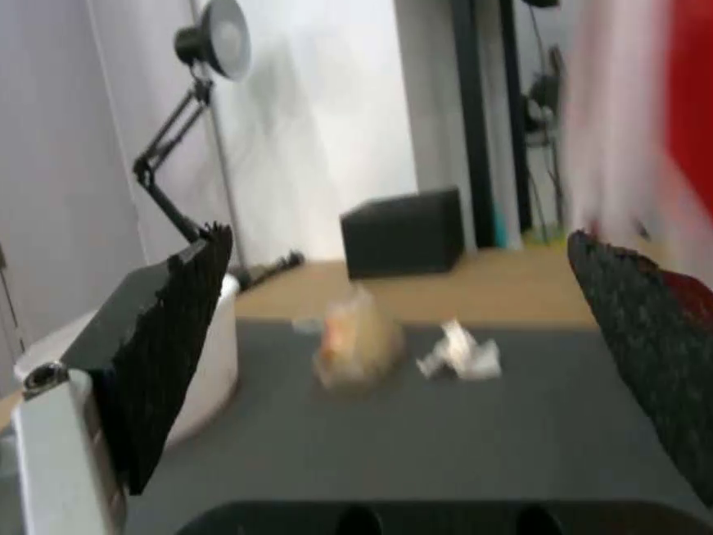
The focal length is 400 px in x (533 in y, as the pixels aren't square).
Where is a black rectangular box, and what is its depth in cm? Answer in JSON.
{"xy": [408, 234], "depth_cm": 68.3}
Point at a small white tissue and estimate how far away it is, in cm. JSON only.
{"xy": [474, 361], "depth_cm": 41.0}
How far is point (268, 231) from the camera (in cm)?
103.8
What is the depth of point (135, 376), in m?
0.078
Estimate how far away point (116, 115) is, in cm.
119.6
